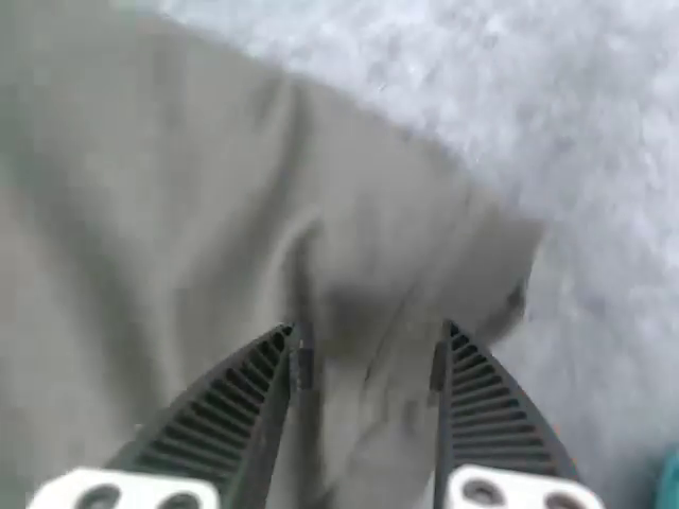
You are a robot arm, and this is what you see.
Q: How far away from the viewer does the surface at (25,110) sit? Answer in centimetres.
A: ~15.1 centimetres.
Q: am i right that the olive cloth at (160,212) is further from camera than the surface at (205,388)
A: Yes.
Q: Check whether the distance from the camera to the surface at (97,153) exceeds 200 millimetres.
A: No.
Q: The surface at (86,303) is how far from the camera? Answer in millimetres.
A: ~158 millimetres.
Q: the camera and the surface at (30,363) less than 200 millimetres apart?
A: Yes.
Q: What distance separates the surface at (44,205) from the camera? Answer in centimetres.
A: ~15.4 centimetres.
